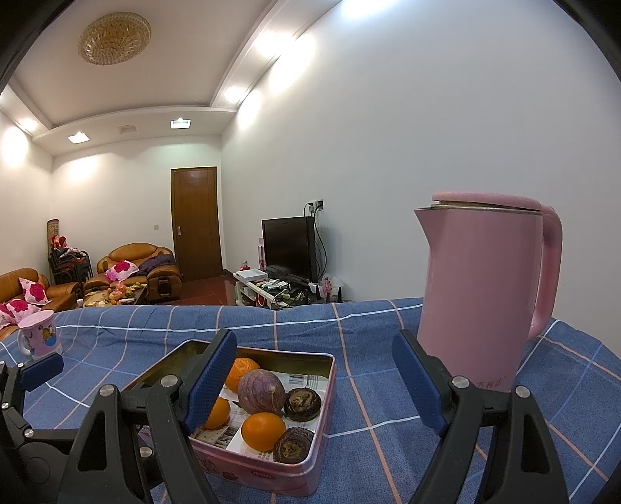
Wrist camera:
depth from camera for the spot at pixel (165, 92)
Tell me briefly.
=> Around 233cm.
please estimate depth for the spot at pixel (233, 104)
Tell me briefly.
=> About 309cm from the camera.
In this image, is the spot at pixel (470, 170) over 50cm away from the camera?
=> Yes.
